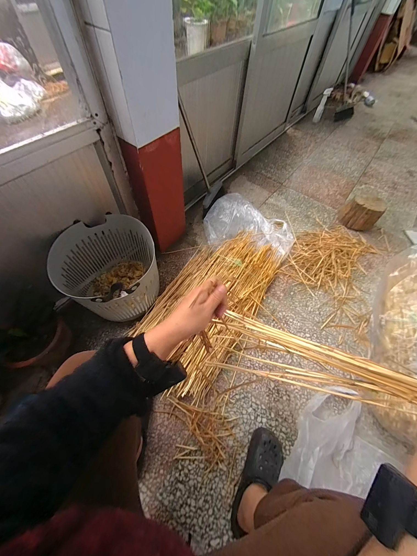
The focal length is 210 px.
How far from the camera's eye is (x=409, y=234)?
1245mm

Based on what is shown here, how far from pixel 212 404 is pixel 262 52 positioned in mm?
1688

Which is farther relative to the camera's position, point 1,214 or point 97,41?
point 1,214

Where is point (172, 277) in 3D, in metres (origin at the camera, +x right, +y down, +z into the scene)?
(-0.173, -0.005, 1.038)

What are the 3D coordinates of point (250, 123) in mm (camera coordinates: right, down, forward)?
(275, -1021, 1409)

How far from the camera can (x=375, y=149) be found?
1839 mm

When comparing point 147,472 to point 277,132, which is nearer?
point 147,472

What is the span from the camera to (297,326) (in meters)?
0.932

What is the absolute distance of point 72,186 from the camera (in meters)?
0.738

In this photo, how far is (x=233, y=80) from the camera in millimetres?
1109

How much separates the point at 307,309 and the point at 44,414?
97.6 centimetres

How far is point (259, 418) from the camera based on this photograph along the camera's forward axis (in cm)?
74.3

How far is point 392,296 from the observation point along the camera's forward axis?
0.870 meters

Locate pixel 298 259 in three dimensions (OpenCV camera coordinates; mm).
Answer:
(471, -97, 1119)

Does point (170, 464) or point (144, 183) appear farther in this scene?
point (144, 183)

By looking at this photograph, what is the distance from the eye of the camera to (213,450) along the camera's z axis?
2.236 ft

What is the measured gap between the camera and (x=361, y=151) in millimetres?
1819

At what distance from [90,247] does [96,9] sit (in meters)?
0.660

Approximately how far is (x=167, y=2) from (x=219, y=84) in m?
0.619

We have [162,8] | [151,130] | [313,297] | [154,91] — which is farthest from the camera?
[313,297]

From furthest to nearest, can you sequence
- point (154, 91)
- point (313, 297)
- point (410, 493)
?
point (313, 297)
point (154, 91)
point (410, 493)

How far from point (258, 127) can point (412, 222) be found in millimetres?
1179

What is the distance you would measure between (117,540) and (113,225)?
0.858 m
